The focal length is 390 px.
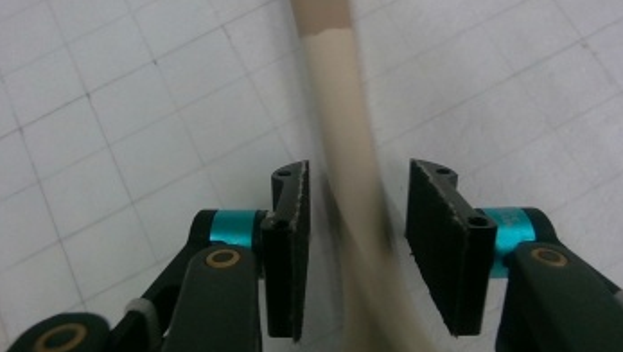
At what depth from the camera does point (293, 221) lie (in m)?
0.07

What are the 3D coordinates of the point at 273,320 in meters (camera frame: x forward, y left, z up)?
(0.072, 0.007, -0.027)

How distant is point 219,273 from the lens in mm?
63

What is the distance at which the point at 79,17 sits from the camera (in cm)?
13.0

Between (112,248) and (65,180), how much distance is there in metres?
0.03

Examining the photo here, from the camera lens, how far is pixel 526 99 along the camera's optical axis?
4.47 inches

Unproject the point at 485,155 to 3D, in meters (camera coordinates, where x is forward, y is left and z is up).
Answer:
(0.111, -0.050, 0.006)

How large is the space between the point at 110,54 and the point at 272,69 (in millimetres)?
53

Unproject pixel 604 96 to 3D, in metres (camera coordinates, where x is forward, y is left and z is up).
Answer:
(0.112, -0.086, 0.024)

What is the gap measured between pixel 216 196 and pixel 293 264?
5.3cm

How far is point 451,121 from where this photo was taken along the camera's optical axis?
11.4 cm

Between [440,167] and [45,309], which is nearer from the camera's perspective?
[440,167]

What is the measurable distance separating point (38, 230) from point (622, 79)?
17.9 cm

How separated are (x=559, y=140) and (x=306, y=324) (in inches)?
3.50

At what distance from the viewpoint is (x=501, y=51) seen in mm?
117

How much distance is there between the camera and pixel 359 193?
0.359 feet

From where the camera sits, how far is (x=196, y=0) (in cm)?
12.8

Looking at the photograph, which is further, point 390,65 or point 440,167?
point 390,65

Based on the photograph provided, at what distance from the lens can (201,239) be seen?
0.08 m

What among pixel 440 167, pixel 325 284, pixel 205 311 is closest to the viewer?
pixel 205 311

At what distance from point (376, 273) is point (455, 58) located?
0.226 ft

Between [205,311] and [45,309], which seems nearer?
[205,311]

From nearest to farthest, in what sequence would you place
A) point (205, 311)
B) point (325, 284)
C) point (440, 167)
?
1. point (205, 311)
2. point (440, 167)
3. point (325, 284)
